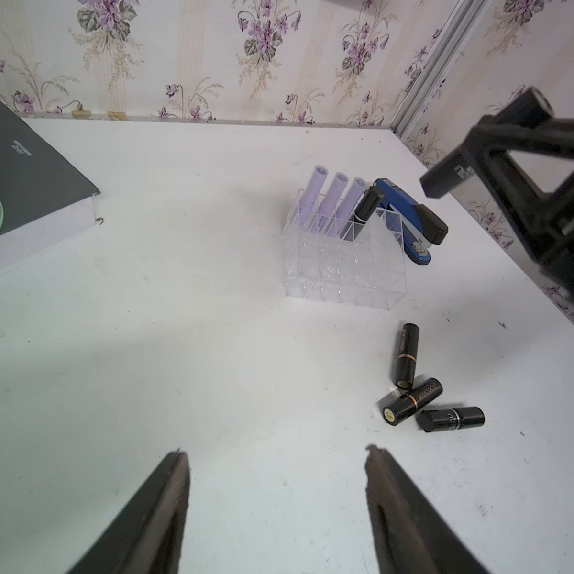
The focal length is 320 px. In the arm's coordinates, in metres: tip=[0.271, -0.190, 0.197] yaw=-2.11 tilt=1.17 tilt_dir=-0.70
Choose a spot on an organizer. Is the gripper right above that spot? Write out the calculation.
Organizer: at (338, 270)
Spot straight below the gripper: (189, 519)
Gap right in the picture ≈ 0.152 m
Gap up in the picture ≈ 0.260 m
Picture right, in the arm's axes = (cos(yaw), sin(yaw)) = (cos(-2.11), sin(-2.11)) = (-0.513, -0.858)
Picture up, in the arm's axes = (-sin(yaw), cos(yaw)) = (0.858, -0.513)
Move = gap right × picture right + gap up × picture up = 0.152 × (-0.513, -0.858) + 0.260 × (0.858, -0.513) = (0.145, -0.264) m
New position = tip + move = (0.271, -0.190) + (0.145, -0.264) = (0.416, -0.454) m
Length of the move = √(0.145² + (-0.264)²) = 0.301 m
Lined up (within 0.02 m)? 0.301 ≥ 0.02, so no
